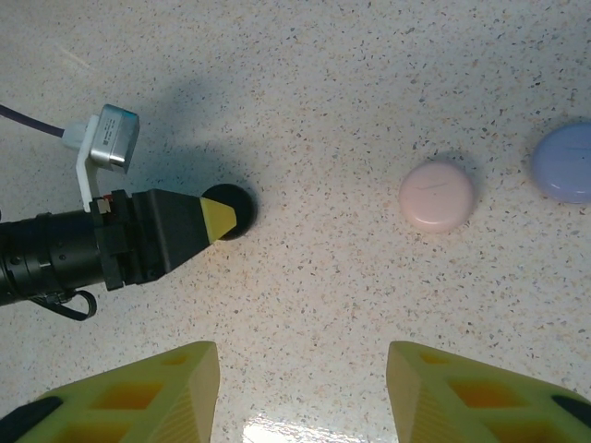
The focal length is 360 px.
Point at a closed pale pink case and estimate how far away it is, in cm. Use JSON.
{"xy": [437, 194], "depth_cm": 23.8}
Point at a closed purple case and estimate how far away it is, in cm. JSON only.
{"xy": [565, 162], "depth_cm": 21.2}
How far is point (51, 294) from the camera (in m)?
0.249
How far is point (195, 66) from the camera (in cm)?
37.8
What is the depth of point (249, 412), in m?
0.293
